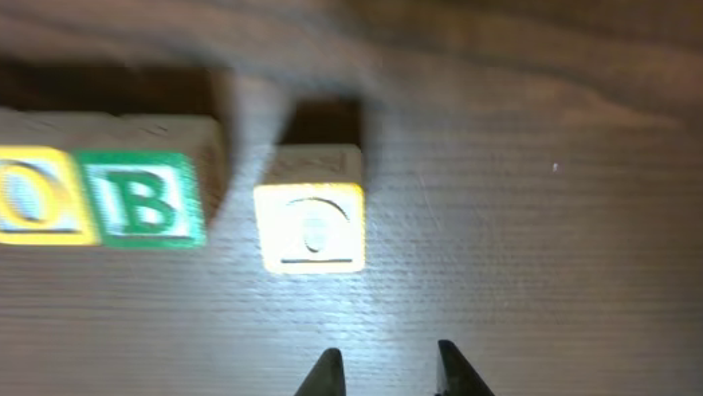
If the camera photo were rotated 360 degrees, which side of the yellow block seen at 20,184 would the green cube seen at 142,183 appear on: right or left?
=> right
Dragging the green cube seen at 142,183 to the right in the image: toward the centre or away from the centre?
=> toward the centre
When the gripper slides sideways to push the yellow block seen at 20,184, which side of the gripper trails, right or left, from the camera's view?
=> right
